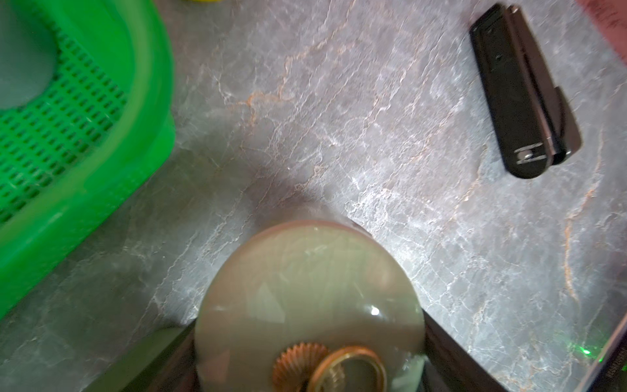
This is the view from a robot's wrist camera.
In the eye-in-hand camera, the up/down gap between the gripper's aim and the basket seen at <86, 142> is 4.4 centimetres up.
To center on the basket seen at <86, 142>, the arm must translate left.
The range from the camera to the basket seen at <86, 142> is 17.5 centimetres.
